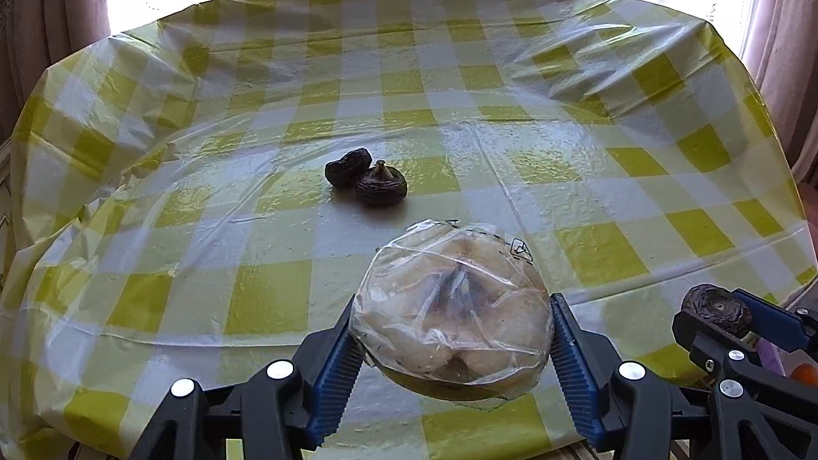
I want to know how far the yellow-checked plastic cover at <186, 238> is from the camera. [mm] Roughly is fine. 226 millimeters.
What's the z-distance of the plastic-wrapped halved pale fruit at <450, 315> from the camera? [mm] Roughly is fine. 98 millimeters.
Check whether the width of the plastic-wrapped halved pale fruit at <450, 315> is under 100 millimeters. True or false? True.
